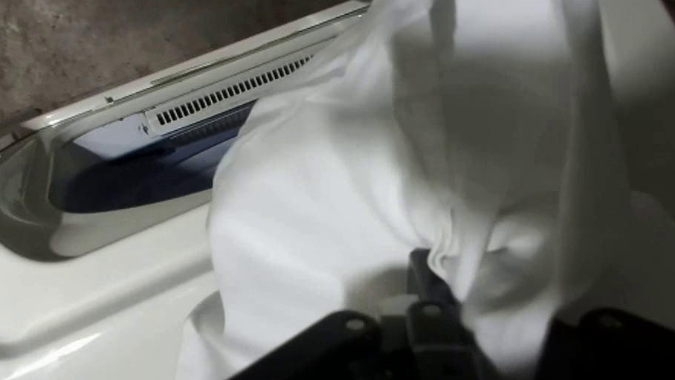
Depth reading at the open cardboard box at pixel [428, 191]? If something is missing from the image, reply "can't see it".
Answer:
can't see it
Which lies at a shorter distance from the camera: the spot at pixel [234, 50] or the spot at pixel [25, 163]?
Answer:
The spot at pixel [25, 163]
I want to know how far the spot at pixel [160, 88] is from the camera.
Answer:
About 77.8cm
